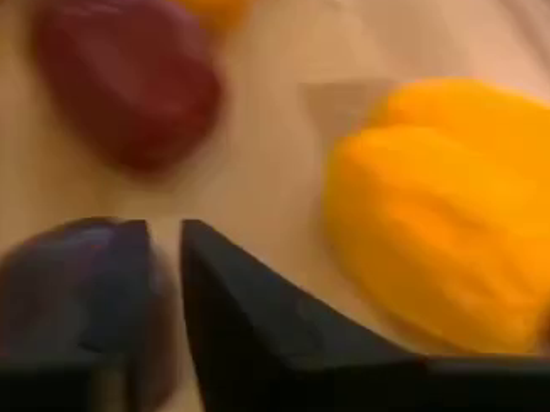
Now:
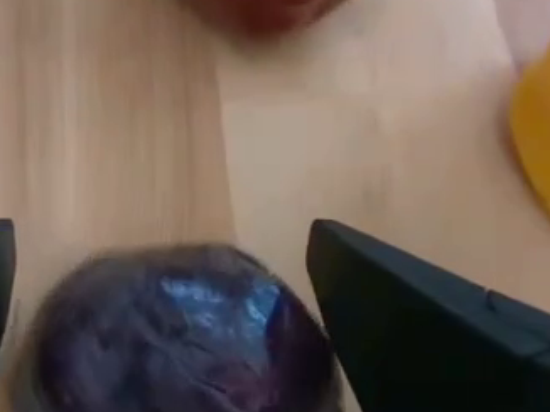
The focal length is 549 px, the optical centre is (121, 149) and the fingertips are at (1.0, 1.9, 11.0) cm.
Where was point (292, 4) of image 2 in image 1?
[152, 151]
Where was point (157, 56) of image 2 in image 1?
[74, 187]
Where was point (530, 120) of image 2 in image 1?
[327, 221]
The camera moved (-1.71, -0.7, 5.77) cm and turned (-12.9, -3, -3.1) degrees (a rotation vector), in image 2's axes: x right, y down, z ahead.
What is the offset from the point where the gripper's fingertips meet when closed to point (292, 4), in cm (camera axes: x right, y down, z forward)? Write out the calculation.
Same point in image 1: (152, 151)
Lens distortion: small
Corrected for the turn = (152, 151) rotated by (12.9, 3, 3.1) degrees = (185, 28)
Parallax in x = 185 - 292 = -107 px
Pixels from centre = 185 - 121 = 64 px
Depth = (focal length * move right - pixels from centre * move ahead) / parallax = (549 * (-1.71) - 64 * 5.77) / (-107) = (-938.79 - 369.28) / (-107) = -1308.07 / (-107) = 12.2 cm
Right of the camera = (x - centre x) * depth / focal length = (292 - 121) * 12.2 / 549 = 3.8 cm
Down from the camera = (y - centre y) * depth / focal length = (4 - 149) * 12.2 / 549 = -3.2 cm
Offset = (right, down, depth) - fingertips = (3.8, -3.2, 12.2) - (1.0, 1.9, 11.0) = (2.8, -5.1, 1.2) cm
Between the fingers? no
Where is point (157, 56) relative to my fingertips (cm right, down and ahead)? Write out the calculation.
Same point in image 1: (74, 187)
Lens distortion: small
Corrected for the turn = (74, 187) rotated by (12.9, 3, 3.1) degrees = (104, 61)
Parallax in x = 104 - 157 = -53 px
Pixels from centre = 104 - 121 = -17 px
Depth = (focal length * move right - pixels from centre * move ahead) / parallax = (549 * (-1.71) - (-17) * 5.77) / (-53) = (-938.79 - (-98.09)) / (-53) = -840.7 / (-53) = 15.9 cm
Right of the camera = (x - centre x) * depth / focal length = (157 - 121) * 15.9 / 549 = 1.0 cm
Down from the camera = (y - centre y) * depth / focal length = (56 - 149) * 15.9 / 549 = -2.7 cm
Offset = (right, down, depth) - fingertips = (1.0, -2.7, 15.9) - (1.0, 1.9, 11.0) = (0.0, -4.6, 4.9) cm
Between the fingers? no
